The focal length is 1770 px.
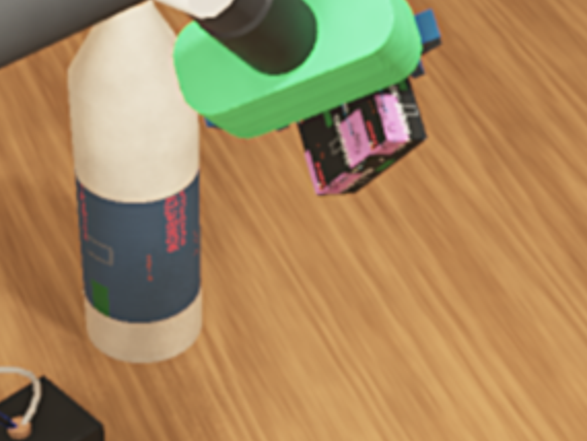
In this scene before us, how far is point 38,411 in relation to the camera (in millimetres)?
1168

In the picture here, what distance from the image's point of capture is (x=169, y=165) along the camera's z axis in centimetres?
121.9

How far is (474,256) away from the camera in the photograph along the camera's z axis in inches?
56.23

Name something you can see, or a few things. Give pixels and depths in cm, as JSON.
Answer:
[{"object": "bottle", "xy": [136, 190], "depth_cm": 122.3}]

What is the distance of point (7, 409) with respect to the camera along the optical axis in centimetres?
116.9

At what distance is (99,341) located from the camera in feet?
4.368

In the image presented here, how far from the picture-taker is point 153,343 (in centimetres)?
131.7
